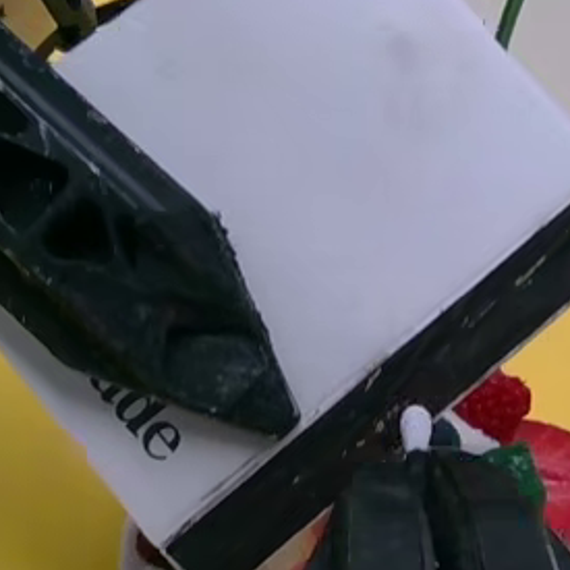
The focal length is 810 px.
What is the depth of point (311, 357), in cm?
11.4
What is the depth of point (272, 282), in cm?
11.4
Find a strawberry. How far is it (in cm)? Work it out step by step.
Position in the image: (498, 415)
Edges: (479, 430), (512, 377)
Apparent size = √((512 − 479)² + (430 − 377)²) = 62 px
Actual size ≈ 1.5 cm
Depth = focal length × actual size ÷ apparent size = 810 × 1.5 ÷ 62 = 19.6 cm
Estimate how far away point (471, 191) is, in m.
0.115
